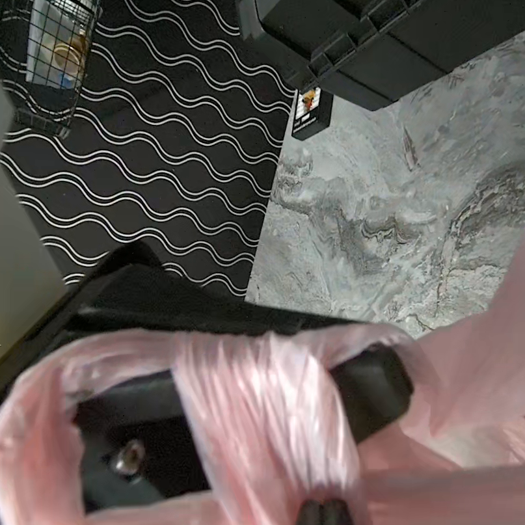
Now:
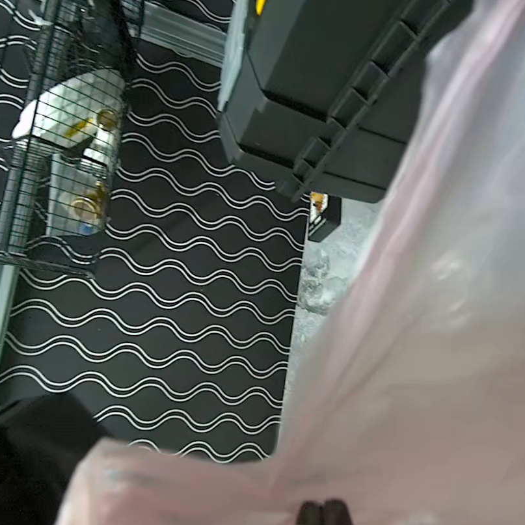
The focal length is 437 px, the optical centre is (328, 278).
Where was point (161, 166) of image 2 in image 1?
[138, 25]
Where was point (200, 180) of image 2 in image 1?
[179, 50]
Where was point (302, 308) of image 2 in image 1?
[276, 204]
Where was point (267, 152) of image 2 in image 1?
[287, 37]
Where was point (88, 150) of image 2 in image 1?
out of view
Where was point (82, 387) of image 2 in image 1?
[45, 251]
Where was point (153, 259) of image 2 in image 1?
[123, 129]
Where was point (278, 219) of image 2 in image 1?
[257, 109]
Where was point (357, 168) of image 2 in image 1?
[369, 72]
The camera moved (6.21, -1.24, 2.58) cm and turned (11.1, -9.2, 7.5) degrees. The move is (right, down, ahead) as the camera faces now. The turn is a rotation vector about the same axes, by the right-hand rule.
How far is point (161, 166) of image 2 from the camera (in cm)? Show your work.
Match in image 1: (138, 25)
Lens distortion: small, but non-square pixels can throw off triangulation
Depth ≈ 66.0 cm
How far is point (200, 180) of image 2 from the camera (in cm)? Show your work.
Match in image 1: (179, 50)
Lens distortion: small, but non-square pixels can throw off triangulation
Depth ≈ 68.4 cm
